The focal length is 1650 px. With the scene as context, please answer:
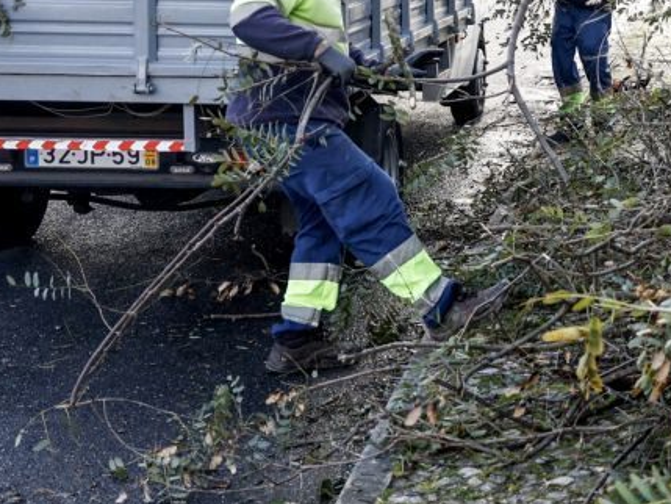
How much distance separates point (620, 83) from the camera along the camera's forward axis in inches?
232

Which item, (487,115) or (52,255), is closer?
(52,255)

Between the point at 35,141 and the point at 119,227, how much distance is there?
2.18 meters

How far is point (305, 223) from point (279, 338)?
476 millimetres

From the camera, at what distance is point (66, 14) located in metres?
7.22

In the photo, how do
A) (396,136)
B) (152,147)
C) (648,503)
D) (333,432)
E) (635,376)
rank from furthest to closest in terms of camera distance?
(396,136)
(152,147)
(333,432)
(635,376)
(648,503)

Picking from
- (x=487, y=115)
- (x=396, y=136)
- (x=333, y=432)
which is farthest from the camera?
(x=487, y=115)

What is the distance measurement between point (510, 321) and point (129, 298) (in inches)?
115

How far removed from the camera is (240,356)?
6980 mm

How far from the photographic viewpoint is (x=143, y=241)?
909 centimetres

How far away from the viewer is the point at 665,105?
5782mm

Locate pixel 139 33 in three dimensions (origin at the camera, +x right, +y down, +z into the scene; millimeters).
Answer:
(-824, -926, 7099)

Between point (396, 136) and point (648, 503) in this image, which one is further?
point (396, 136)

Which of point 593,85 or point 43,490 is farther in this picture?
point 593,85

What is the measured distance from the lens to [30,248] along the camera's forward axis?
29.0 feet

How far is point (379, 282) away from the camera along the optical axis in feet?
23.4

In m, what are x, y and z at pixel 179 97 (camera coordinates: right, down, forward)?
(-0.66, -0.65, 7.09)

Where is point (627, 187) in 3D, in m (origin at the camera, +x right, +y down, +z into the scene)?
(0.97, -0.22, 5.46)

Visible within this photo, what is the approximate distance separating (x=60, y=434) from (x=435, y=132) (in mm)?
6791

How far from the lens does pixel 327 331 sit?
22.6ft

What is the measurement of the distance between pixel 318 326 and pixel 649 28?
6.56 feet

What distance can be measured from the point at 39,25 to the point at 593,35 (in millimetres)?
4829

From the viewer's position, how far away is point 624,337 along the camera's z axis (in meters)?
4.81
